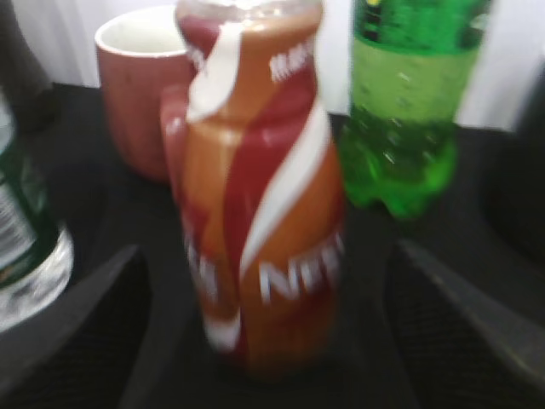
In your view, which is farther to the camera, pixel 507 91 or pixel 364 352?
pixel 507 91

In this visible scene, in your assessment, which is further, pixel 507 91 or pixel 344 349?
pixel 507 91

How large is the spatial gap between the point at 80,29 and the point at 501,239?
15.11 inches

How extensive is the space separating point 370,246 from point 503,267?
7.0 centimetres

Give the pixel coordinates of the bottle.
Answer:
(256,196)

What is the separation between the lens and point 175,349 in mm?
199

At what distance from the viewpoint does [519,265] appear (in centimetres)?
22.6

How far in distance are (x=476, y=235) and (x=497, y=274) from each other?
29 mm

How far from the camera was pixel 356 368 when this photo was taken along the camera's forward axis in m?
0.187

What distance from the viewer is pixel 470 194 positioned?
0.272m

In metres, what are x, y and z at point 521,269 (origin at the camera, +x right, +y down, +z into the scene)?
(0.131, 0.043, 0.224)

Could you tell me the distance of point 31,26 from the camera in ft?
1.309

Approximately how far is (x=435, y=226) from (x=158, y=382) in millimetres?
174

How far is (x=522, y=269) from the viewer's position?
0.733 feet

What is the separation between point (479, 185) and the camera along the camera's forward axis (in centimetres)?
27.8

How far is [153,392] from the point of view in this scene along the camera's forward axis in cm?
18.4

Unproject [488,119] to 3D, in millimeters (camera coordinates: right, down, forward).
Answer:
(184, -60, 362)
